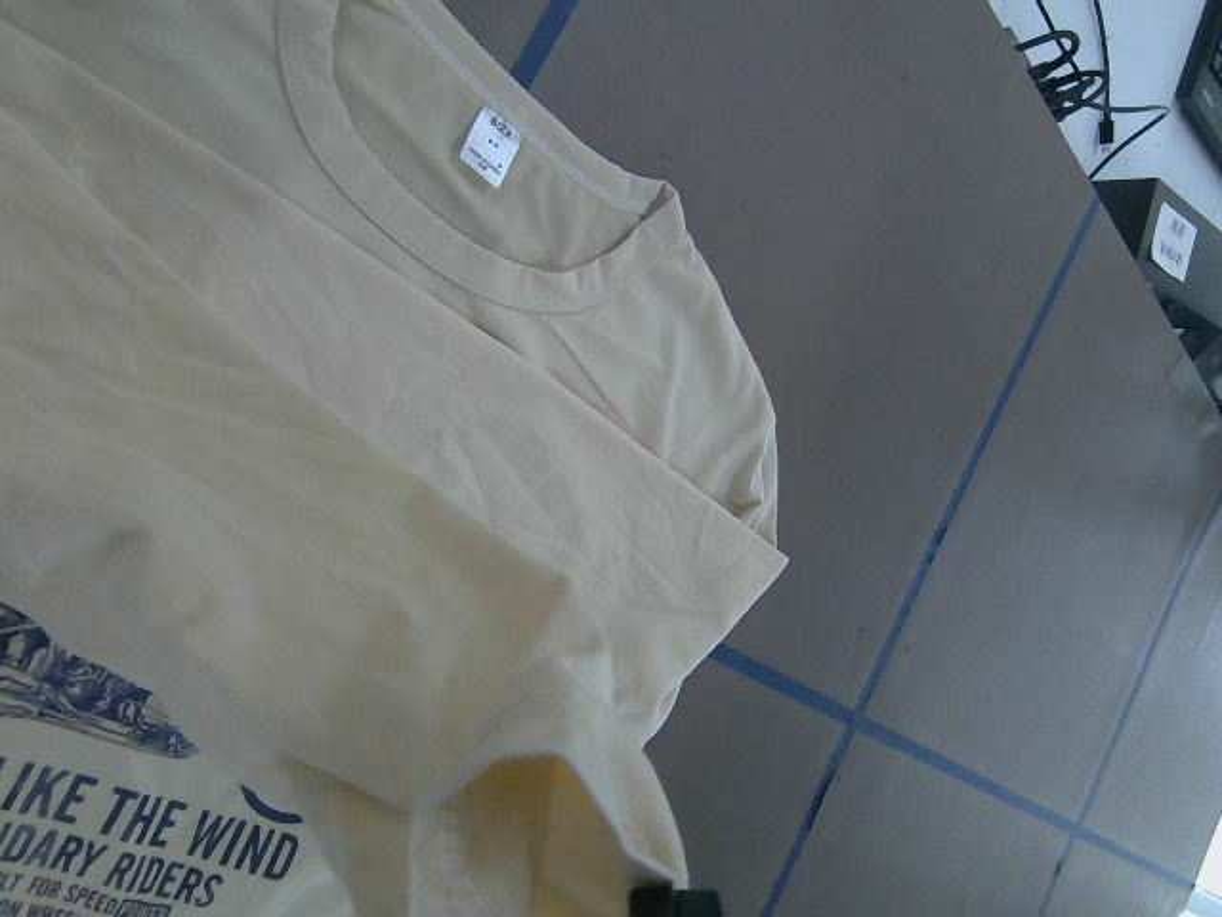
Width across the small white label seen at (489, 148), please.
0.019 metres.
